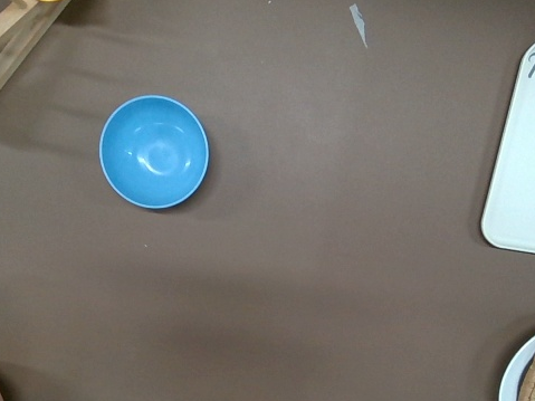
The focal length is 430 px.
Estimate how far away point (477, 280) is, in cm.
58.8
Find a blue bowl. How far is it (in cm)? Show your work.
Location: (154, 152)
Opposite edges: (154, 95), (154, 208)
Apparent span = 208 - 95 = 113 px
Physical span ≈ 13.7 cm
Distance from the camera = focal length * physical span / apparent span = 430 * 13.7 / 113 = 52.1 cm
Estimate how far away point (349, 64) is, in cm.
54.6
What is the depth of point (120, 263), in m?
0.603
